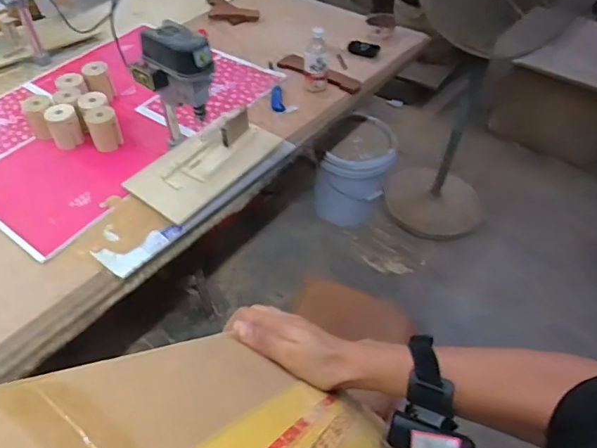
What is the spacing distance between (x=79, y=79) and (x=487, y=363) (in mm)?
1273

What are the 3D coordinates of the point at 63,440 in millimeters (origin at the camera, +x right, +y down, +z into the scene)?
(-102, 95, 188)

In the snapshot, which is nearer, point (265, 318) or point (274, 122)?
point (265, 318)

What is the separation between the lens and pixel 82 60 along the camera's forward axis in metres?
1.46

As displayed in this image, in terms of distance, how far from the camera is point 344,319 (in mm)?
1235

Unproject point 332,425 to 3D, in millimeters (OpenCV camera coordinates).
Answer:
(25, 155, 351)

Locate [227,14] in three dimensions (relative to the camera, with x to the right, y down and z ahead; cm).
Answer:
(-26.9, -79.1, 166.5)

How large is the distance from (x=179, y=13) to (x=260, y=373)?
1.67 meters

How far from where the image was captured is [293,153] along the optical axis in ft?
4.14

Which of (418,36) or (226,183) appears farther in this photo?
(418,36)

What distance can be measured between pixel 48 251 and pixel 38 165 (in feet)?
0.99

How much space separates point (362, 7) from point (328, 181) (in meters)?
1.48

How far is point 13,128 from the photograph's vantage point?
121.9 centimetres

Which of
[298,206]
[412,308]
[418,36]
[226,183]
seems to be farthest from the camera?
[298,206]

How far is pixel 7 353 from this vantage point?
2.631 feet

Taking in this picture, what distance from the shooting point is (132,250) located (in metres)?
0.98

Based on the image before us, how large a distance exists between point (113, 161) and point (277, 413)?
3.358 ft

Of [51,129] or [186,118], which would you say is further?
[186,118]

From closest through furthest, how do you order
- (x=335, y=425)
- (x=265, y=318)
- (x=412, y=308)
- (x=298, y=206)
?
(x=335, y=425) < (x=265, y=318) < (x=412, y=308) < (x=298, y=206)

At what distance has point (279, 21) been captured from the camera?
1590mm

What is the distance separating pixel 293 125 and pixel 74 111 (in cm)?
60.3

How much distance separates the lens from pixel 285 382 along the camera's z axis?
0.40 m

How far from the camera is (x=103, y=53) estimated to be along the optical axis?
1.46 meters
